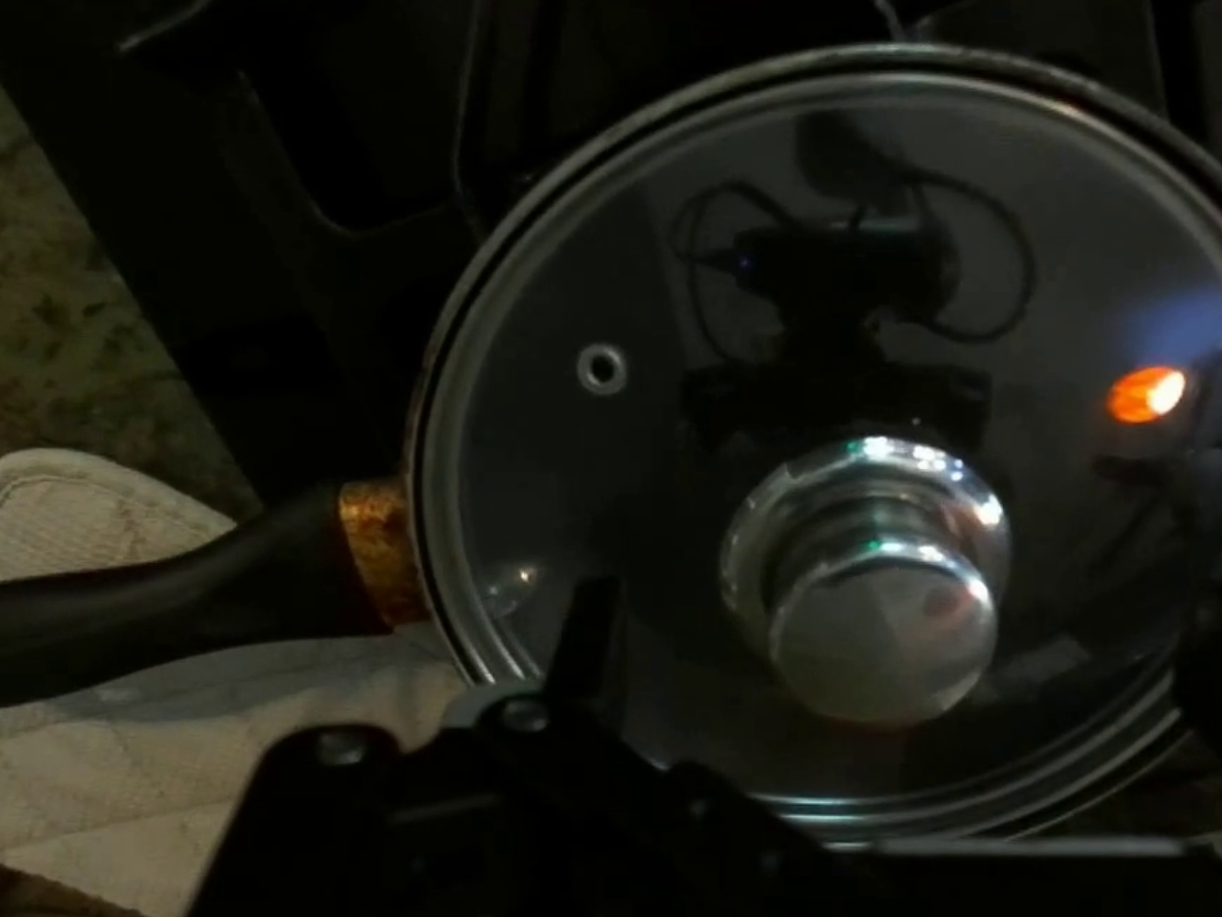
Nudge the orange glint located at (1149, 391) a little leftward in the picture: are the shiny silvery knob and the orange glint then closer together or further apart?
closer together
Knock the shiny silvery knob into the orange glint: which way does the orange glint go on camera, right or left?
right
Sliding a ruler held flat across the picture from its bottom edge upward, which of the orange glint or the shiny silvery knob does the ruler reach first?
the shiny silvery knob
